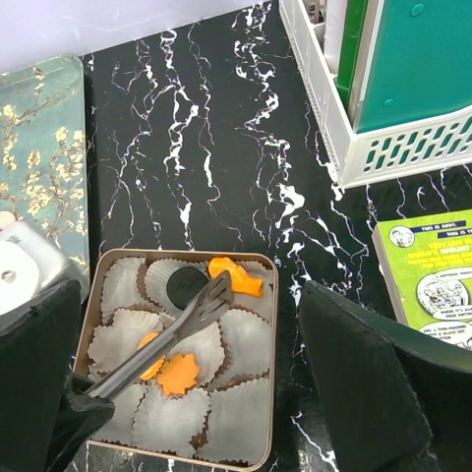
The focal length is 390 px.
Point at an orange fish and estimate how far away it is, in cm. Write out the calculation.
Position in the image: (243, 284)
Edge pixels: (210, 261), (262, 293)
Apparent span = √((262 − 210)² + (293 − 261)²) = 61 px
Actual span ≈ 6.0 cm
Distance from the camera = focal length × actual span ÷ apparent span = 390 × 6.0 ÷ 61 = 38.4 cm
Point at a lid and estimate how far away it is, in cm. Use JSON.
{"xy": [3, 138], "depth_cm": 58.9}
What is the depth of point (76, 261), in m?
0.468
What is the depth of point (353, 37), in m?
0.320
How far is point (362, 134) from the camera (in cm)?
35.6
